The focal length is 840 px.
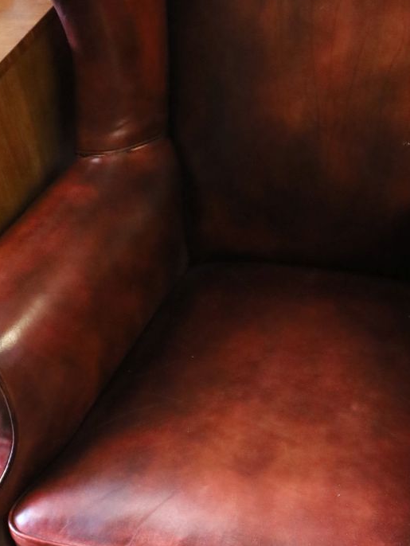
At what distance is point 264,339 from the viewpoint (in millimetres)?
1150

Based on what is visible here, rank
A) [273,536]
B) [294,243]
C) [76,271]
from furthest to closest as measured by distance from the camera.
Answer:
[294,243] → [76,271] → [273,536]

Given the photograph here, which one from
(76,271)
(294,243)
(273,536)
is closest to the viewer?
(273,536)

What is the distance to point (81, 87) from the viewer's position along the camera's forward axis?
119 centimetres

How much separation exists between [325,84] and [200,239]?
0.33 m

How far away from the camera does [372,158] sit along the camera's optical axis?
117cm

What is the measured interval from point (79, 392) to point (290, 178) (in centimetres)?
43

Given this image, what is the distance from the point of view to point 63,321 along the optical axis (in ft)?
3.40

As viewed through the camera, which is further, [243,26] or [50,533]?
[243,26]

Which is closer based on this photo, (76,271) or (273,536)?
(273,536)

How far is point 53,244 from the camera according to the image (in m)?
1.08

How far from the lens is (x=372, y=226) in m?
1.22

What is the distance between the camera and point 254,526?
913 mm

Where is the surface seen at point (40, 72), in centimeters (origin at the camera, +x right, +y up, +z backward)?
(-24, 29, -124)

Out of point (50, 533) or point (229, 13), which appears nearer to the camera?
point (50, 533)

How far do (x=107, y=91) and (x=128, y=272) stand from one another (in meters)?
0.26

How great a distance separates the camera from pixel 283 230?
1.27 m

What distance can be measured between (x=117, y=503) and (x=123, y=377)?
22cm

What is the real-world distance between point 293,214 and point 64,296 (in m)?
0.38

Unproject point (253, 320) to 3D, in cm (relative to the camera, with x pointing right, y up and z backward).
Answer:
(7, -7, -119)

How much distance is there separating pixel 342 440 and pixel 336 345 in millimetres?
170

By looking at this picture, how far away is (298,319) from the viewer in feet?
3.86

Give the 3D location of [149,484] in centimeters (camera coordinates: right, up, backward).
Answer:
(-6, -24, -98)
